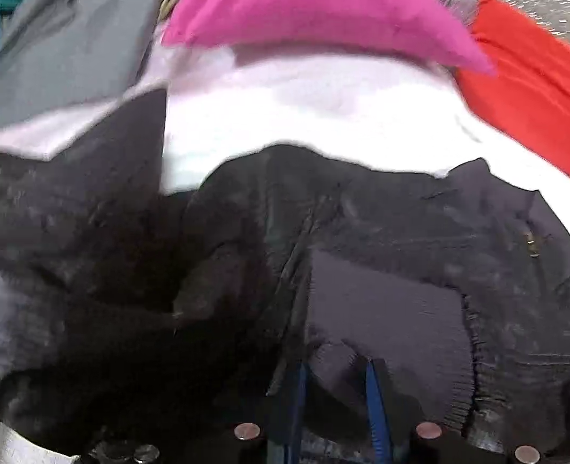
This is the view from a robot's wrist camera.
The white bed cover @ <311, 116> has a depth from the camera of 36.9 cm.
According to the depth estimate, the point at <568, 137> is 46.8 cm from the camera.
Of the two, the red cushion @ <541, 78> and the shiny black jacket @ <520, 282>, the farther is the red cushion.
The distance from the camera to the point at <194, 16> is 26.0 cm.
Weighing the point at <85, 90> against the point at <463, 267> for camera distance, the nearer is the point at <463, 267>.
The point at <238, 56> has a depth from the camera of 38.1 cm.
